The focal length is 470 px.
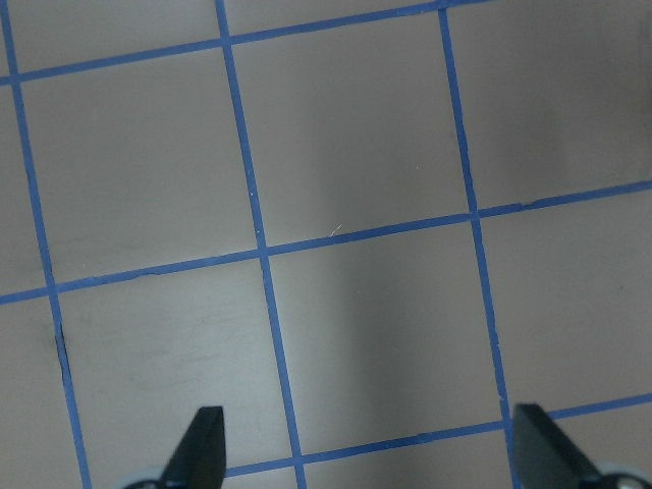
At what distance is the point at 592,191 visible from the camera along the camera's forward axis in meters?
0.530

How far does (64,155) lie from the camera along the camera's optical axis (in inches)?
20.74

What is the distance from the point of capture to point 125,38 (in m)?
0.525

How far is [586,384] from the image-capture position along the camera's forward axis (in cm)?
53.3

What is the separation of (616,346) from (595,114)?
264 millimetres

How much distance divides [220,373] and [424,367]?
230 millimetres

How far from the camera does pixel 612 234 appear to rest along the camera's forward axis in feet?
1.740

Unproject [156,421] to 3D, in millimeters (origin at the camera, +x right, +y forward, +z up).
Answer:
(-196, 531, -201)

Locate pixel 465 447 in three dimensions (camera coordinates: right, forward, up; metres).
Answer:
(0.152, 0.533, -0.231)

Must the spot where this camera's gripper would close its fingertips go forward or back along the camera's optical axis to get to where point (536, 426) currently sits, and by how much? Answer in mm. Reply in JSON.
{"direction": "back", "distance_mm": 31}

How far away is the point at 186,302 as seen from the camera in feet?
1.737

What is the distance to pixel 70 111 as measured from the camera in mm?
526

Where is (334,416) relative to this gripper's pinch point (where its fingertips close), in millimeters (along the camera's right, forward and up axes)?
(-7, 371, -136)

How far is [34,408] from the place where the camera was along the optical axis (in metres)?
0.530

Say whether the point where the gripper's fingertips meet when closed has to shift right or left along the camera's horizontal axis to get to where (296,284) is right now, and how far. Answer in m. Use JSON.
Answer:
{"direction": "left", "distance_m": 0.049}

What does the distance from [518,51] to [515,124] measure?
8.2 centimetres

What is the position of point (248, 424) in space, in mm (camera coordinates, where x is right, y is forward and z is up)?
(-93, 532, -204)

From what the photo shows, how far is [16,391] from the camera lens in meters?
0.530

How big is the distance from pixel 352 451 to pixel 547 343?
0.251 metres

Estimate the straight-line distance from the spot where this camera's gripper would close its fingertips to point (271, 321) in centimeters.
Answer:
37.9

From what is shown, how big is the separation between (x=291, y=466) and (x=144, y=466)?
6.58 inches

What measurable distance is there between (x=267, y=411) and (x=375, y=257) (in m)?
0.212
